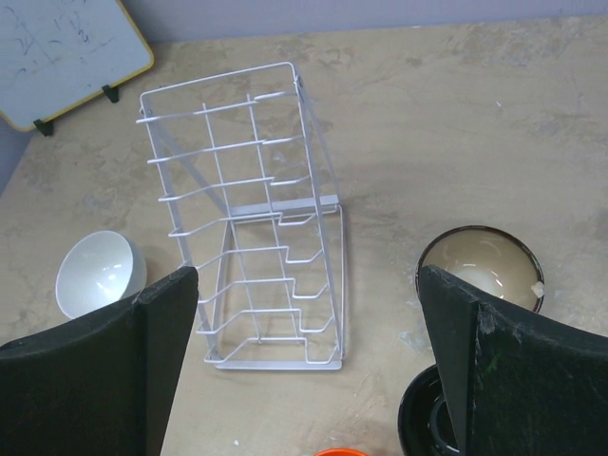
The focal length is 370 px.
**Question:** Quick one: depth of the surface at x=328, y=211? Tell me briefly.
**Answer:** 19.0 inches or so.

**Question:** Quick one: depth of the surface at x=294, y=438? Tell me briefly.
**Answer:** 15.7 inches or so.

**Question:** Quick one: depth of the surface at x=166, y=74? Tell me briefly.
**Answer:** 26.5 inches or so.

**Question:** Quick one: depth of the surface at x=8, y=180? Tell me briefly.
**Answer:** 27.7 inches or so.

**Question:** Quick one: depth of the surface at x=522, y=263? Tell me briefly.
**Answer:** 13.8 inches or so.

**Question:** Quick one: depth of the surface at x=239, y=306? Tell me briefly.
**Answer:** 18.5 inches or so.

